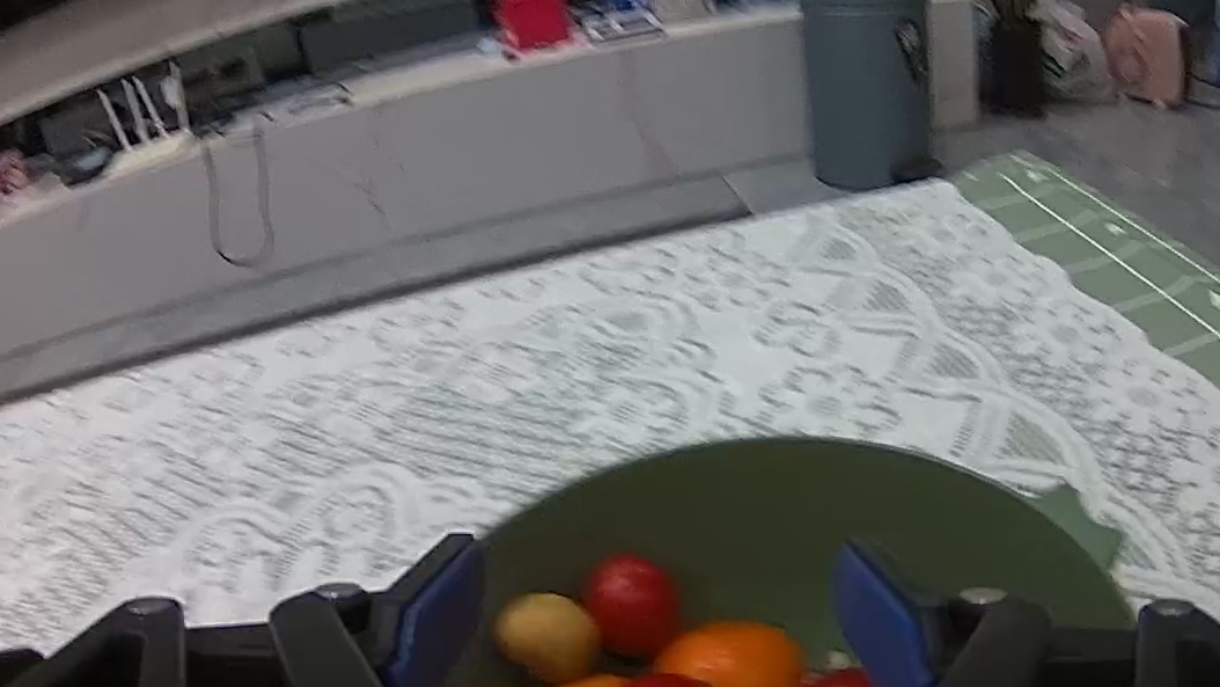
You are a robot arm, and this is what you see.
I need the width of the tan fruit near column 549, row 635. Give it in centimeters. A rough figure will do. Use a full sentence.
The tan fruit near column 549, row 635 measures 3 cm across.
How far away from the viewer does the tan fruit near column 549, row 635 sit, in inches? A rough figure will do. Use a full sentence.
Relative to the camera, the tan fruit near column 549, row 635 sits at a depth of 9 in.
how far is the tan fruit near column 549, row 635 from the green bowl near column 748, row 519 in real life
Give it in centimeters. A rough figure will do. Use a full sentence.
A straight line from the green bowl near column 748, row 519 to the tan fruit near column 549, row 635 would be 7 cm long.
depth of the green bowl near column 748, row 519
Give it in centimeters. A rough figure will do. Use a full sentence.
The range from the camera to the green bowl near column 748, row 519 is 27 cm.
